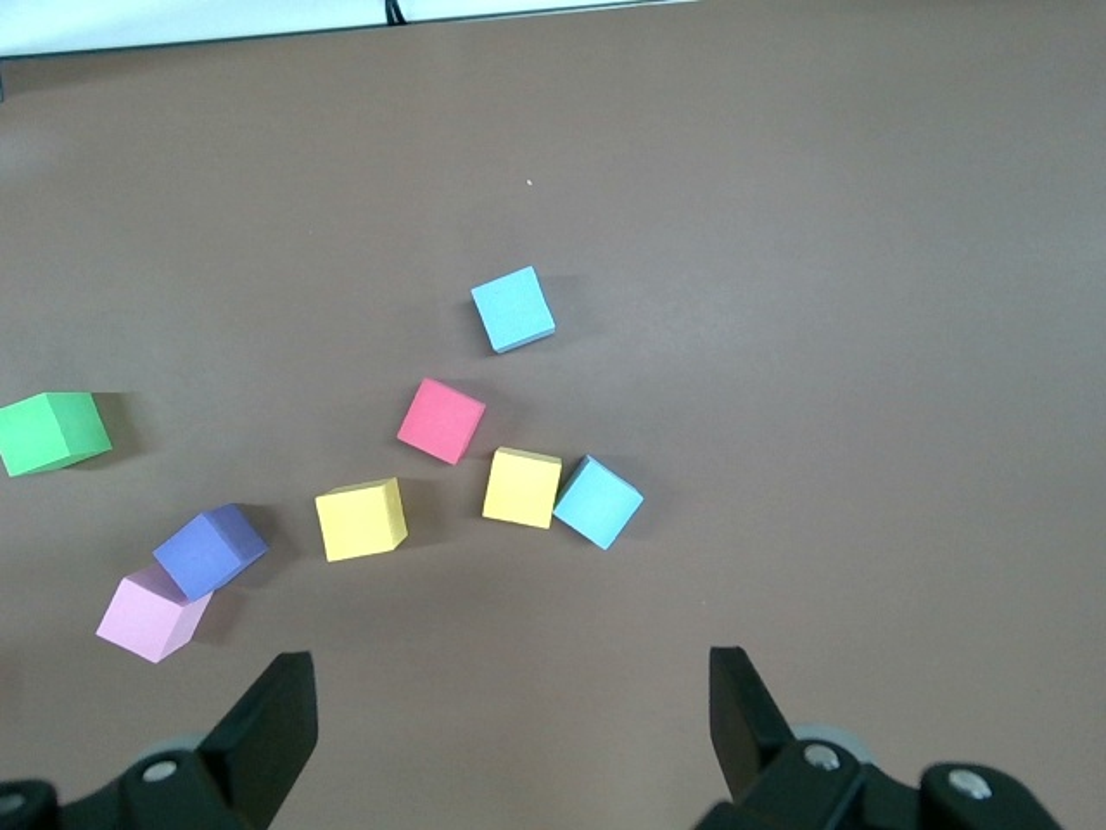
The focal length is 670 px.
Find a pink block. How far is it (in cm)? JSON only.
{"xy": [151, 618], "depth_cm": 60.3}
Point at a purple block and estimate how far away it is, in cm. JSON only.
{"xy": [213, 549], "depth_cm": 60.5}
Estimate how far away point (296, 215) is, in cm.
65.3
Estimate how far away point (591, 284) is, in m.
0.655
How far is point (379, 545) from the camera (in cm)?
60.8
